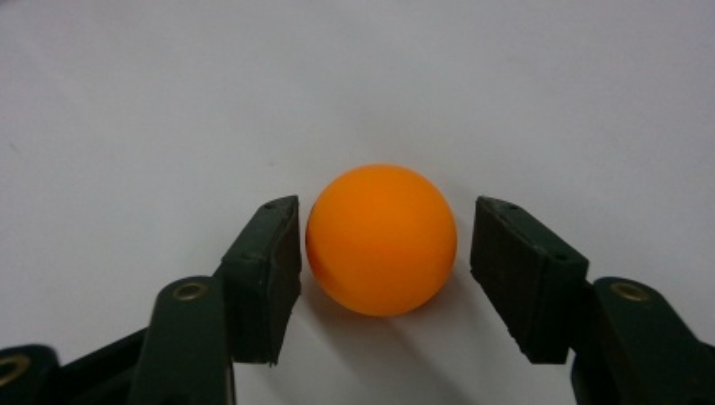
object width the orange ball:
3.4 centimetres
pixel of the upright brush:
Not found
